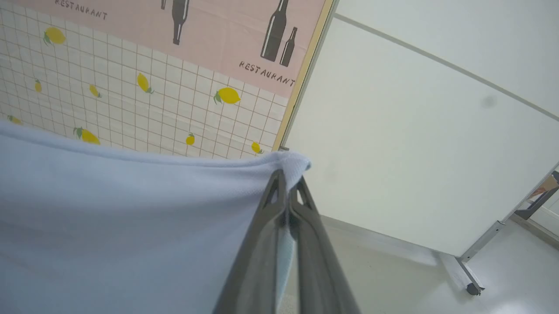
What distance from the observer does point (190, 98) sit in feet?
2.333

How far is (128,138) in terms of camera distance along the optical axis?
800mm

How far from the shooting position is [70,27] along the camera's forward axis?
2.083 feet

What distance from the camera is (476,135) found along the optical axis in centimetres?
83.3

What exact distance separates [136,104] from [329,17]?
687 millimetres

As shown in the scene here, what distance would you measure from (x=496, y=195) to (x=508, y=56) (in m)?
0.622

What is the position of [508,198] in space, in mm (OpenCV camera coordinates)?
(1046, 192, 949)

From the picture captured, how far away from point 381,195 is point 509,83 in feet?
2.044

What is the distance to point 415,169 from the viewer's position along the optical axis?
36.71 inches

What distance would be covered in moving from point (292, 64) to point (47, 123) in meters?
0.985

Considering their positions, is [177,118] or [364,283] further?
[364,283]

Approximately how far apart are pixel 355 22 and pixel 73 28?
35.35 inches

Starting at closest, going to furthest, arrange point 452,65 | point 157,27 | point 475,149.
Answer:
point 157,27
point 452,65
point 475,149

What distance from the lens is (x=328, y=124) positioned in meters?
0.882

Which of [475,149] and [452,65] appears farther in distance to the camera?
[475,149]

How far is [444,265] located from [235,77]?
1465mm

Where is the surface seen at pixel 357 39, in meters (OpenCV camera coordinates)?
(0.263, -0.400, 0.723)

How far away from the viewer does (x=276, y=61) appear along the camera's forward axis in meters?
0.639

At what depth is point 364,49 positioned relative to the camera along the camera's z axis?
2.418 ft

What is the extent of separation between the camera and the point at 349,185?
1003 mm

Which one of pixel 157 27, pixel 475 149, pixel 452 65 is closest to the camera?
pixel 157 27

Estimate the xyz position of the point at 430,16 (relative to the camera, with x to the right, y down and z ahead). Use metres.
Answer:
(0.473, -0.444, 0.656)

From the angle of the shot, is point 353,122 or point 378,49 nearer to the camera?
point 378,49
